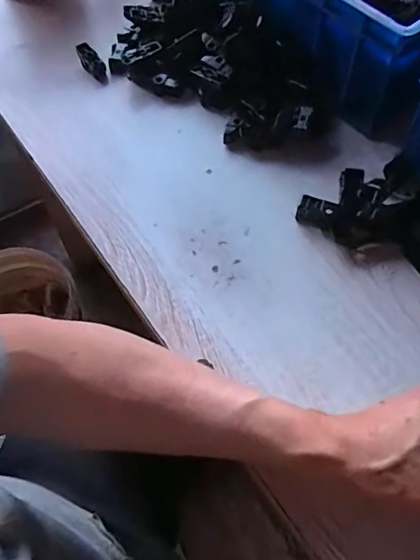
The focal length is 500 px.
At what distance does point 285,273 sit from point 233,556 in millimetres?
805

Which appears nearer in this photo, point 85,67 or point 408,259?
point 408,259

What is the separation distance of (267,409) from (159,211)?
0.758 feet

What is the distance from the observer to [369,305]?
43.5 cm

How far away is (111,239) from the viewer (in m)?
0.462

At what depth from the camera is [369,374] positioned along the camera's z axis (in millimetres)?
407

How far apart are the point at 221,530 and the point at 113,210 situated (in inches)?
32.26

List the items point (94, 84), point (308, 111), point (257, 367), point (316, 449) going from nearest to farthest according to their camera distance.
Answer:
point (316, 449), point (257, 367), point (308, 111), point (94, 84)

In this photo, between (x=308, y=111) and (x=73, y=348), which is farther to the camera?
(x=308, y=111)

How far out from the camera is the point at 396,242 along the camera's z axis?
446 millimetres

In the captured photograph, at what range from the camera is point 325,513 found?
13.96 inches

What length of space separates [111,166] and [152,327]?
0.186 m

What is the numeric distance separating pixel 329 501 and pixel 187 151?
1.128 ft

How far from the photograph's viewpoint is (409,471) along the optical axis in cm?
30.4

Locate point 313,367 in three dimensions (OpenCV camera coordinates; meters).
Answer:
(0.083, 0.069, 0.413)

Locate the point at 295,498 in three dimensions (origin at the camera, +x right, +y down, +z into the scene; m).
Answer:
(0.058, 0.146, 0.355)

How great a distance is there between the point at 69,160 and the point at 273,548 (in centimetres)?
87.2

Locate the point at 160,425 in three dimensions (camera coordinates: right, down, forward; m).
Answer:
(-0.033, 0.094, 0.339)

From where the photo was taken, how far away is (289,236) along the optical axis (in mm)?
463

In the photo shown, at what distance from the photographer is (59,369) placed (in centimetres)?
32.7

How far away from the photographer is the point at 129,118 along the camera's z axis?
54.7 centimetres

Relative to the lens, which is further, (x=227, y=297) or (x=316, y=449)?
(x=227, y=297)

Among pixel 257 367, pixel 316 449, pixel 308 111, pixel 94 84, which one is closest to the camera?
pixel 316 449
